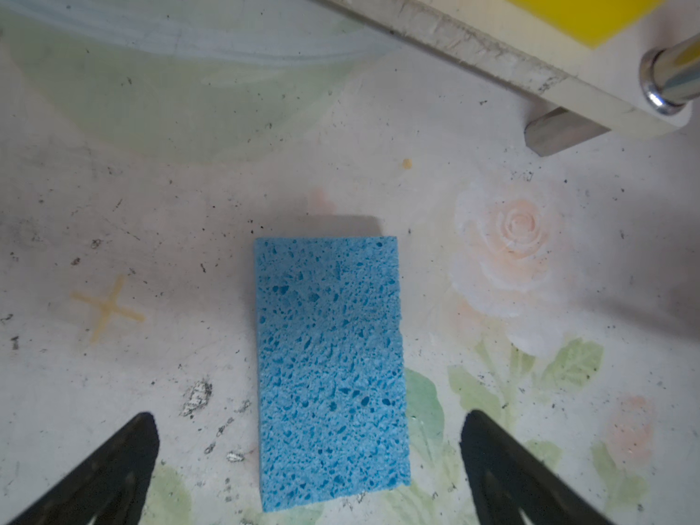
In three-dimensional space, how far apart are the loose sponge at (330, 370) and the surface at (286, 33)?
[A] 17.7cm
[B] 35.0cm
[A] 17.7cm
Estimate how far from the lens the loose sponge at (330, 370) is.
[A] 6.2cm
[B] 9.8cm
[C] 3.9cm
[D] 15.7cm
[D] 15.7cm
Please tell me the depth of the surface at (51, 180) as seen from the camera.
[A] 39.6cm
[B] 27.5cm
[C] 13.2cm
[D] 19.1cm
[C] 13.2cm
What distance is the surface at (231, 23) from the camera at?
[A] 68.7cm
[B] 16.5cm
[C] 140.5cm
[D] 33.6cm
[B] 16.5cm
